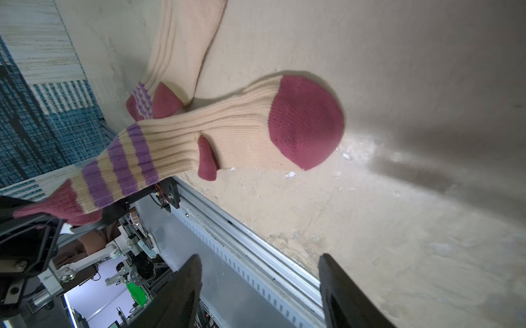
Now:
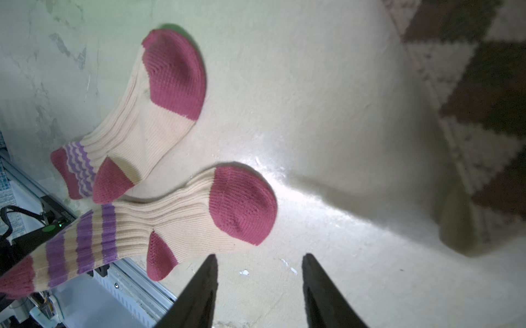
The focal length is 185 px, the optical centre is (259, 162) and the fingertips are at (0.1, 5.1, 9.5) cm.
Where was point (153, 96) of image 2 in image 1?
out of view
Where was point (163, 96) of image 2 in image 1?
out of view
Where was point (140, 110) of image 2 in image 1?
[177, 14]
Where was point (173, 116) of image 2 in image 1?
[203, 1]
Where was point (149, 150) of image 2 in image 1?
[190, 54]
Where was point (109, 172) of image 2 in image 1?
[162, 93]
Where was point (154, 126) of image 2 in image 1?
[189, 22]
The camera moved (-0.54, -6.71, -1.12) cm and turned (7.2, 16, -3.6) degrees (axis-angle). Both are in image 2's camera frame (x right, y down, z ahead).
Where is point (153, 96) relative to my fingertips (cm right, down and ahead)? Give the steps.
Match in image 1: out of view, so can't triangulate
Depth ≈ 13.5 cm
Right of the camera ≈ -7.8 cm
Down from the camera ≈ -4.5 cm
Offset = (right, down, depth) - fingertips = (-7.8, -4.5, 13.5) - (0.1, 5.1, 9.5) = (-7.9, -9.6, 4.0) cm
If I closed now, would that point be between the fingertips? no
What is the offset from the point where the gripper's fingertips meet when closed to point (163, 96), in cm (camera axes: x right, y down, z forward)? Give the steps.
Match in image 1: out of view, so can't triangulate
Depth ≈ 13.4 cm
Right of the camera ≈ -7.0 cm
Down from the camera ≈ -4.4 cm
Offset = (right, down, depth) - fingertips = (-7.0, -4.4, 13.4) - (0.1, 5.1, 9.5) = (-7.1, -9.5, 3.9) cm
If I closed now, would that point be between the fingertips? no
